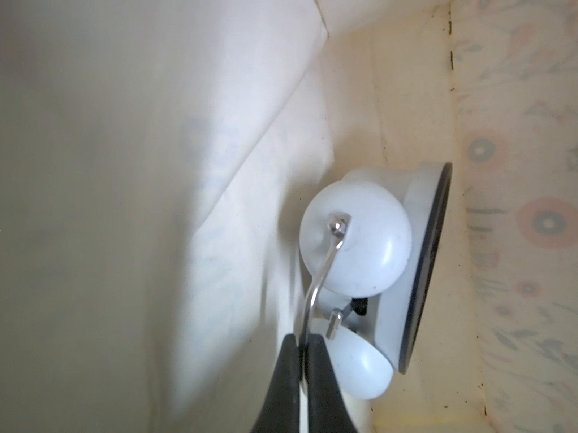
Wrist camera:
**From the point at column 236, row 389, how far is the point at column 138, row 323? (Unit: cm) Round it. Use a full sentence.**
A string stretched from the point at column 236, row 389 to the point at column 138, row 323 would measure 5 centimeters.

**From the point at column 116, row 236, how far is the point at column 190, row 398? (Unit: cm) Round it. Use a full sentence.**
A string stretched from the point at column 116, row 236 to the point at column 190, row 398 would measure 6 centimeters.

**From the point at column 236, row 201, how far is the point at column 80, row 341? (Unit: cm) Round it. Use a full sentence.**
A string stretched from the point at column 236, row 201 to the point at column 80, row 341 would measure 5 centimeters.

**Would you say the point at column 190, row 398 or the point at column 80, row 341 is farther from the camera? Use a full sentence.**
Between the point at column 190, row 398 and the point at column 80, row 341, the more distant from the lens is the point at column 190, row 398.

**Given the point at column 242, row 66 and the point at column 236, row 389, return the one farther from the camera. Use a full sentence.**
Checking the point at column 242, row 66 against the point at column 236, row 389, the farther from the camera turns out to be the point at column 236, row 389.

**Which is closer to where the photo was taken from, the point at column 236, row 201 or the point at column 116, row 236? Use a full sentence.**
Of the point at column 236, row 201 and the point at column 116, row 236, the one in front from the camera's view is the point at column 116, row 236.

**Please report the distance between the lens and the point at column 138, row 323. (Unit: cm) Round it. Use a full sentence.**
From the viewpoint of this photo, the point at column 138, row 323 is 7 centimeters away.

